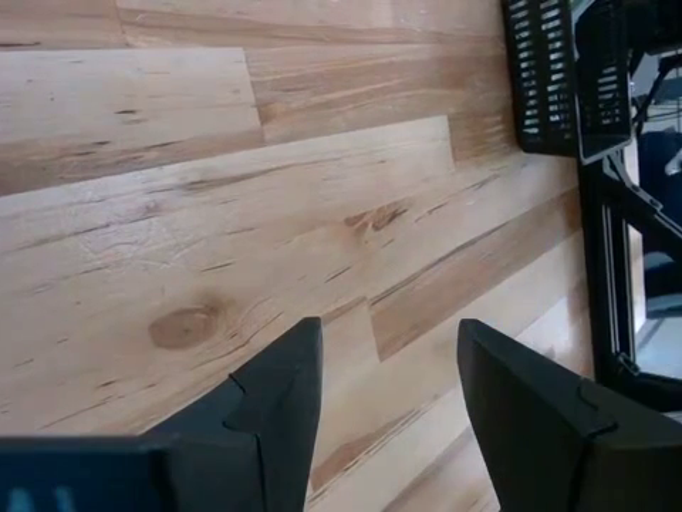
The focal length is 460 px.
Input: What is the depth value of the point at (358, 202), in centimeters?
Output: 25.7cm
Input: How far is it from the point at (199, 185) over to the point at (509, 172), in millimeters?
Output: 258mm
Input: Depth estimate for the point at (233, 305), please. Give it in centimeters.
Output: 20.9cm
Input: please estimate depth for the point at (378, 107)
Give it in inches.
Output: 10.4in
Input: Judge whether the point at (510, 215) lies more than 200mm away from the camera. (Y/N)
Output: Y
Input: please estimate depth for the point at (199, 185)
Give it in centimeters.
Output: 19.6cm
